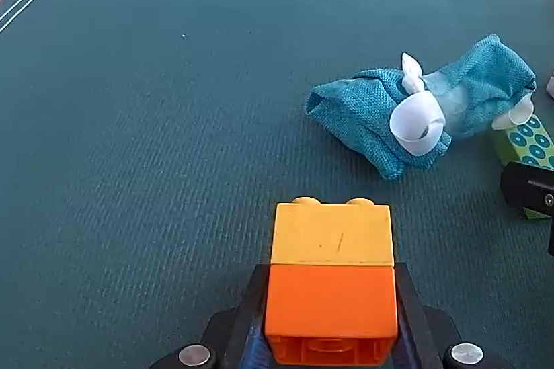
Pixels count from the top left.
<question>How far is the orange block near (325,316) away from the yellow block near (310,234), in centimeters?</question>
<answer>~2.3 centimeters</answer>
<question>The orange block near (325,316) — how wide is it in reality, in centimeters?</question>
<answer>~3.1 centimeters</answer>
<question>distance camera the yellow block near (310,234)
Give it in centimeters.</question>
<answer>~10.7 centimeters</answer>
